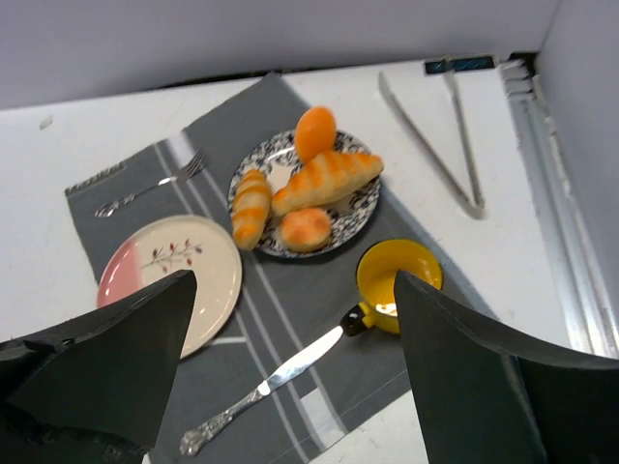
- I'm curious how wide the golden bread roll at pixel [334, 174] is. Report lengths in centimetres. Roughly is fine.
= 6
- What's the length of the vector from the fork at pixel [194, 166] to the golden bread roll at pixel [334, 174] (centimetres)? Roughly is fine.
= 26
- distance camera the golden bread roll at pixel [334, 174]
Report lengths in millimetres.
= 472
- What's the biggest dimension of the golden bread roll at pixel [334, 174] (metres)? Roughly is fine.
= 0.15
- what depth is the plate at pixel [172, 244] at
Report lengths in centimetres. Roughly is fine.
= 55
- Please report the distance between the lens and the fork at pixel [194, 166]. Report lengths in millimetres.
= 611
